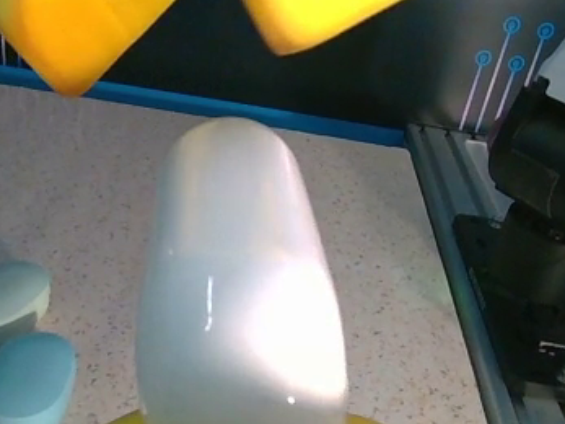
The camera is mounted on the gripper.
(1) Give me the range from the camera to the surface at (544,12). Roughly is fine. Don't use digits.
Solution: sixty-eight centimetres
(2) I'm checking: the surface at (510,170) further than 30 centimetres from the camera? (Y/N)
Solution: Y
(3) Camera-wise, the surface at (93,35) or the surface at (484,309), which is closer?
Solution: the surface at (93,35)
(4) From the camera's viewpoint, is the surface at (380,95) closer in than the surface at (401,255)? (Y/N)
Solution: N
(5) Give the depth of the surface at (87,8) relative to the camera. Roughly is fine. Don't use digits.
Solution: ten centimetres
